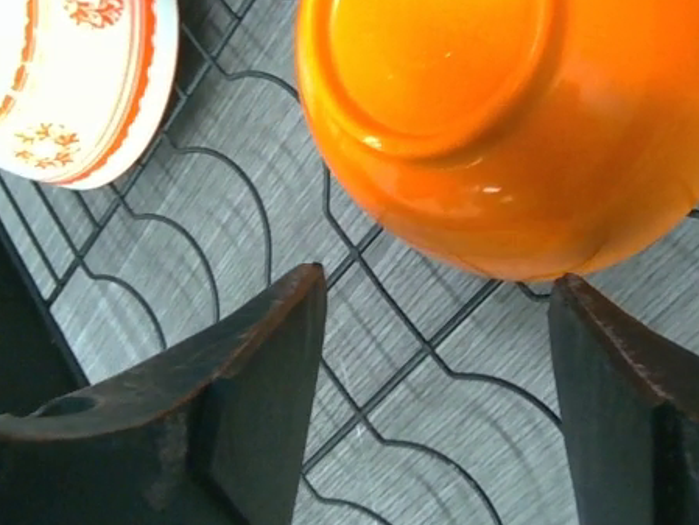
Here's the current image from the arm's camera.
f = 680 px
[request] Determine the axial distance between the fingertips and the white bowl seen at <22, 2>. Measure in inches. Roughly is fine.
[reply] ~4 inches
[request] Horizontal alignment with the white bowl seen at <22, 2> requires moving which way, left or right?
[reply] left
